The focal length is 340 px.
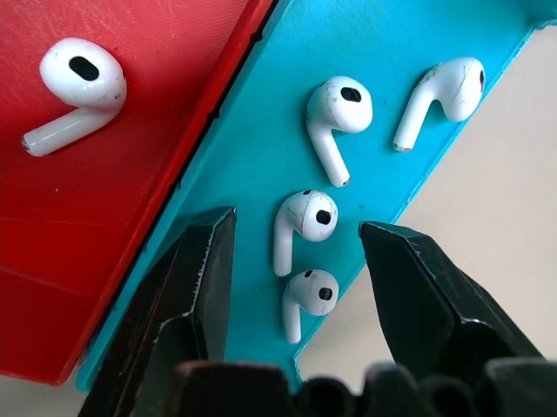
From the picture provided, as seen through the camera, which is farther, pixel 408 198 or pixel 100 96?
pixel 408 198

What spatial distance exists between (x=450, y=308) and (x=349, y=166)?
0.055m

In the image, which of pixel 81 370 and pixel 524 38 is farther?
pixel 524 38

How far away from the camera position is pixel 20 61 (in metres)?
0.078

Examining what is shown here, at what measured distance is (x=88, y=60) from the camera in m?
0.074

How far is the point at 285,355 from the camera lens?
127 millimetres

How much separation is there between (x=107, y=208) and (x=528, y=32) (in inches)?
5.37

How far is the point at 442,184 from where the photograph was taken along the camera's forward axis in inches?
4.71

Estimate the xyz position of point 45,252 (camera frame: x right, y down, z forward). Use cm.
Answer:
(-6.4, 1.2, 9.6)

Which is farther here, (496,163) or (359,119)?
(496,163)

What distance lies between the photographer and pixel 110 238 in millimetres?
98

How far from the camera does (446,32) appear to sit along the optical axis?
0.328ft

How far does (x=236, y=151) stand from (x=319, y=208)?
0.028 m

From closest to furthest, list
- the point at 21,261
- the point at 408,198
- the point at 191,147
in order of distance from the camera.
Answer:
the point at 191,147 < the point at 21,261 < the point at 408,198

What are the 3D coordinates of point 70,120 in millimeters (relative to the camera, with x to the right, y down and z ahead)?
(-48, -20, 80)

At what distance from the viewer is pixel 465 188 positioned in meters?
0.123

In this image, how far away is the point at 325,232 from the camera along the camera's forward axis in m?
0.101

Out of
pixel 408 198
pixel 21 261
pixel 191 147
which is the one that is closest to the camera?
pixel 191 147

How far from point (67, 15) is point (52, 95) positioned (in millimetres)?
19

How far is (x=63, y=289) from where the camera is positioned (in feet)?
0.328

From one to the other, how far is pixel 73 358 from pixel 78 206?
0.039 meters

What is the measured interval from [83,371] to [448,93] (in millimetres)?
121

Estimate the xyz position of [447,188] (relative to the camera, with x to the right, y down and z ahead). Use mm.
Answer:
(61, -7, 121)
